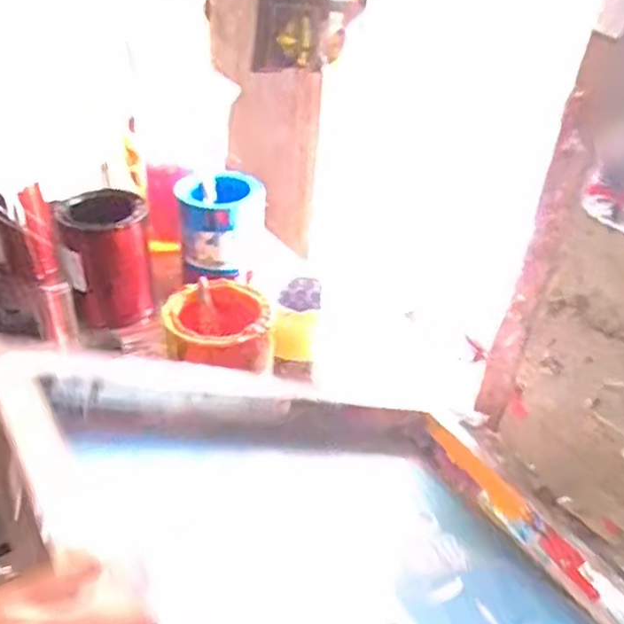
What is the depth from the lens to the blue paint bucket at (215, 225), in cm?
89.1
